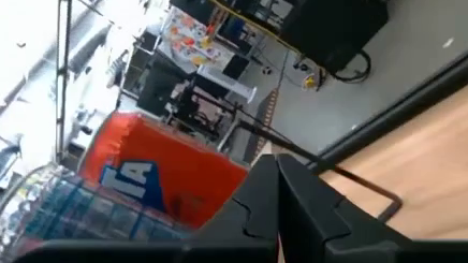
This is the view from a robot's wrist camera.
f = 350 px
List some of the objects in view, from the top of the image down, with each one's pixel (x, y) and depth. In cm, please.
1. black computer monitor: [163, 75]; 448.4 cm
2. orange bag: [146, 160]; 23.2 cm

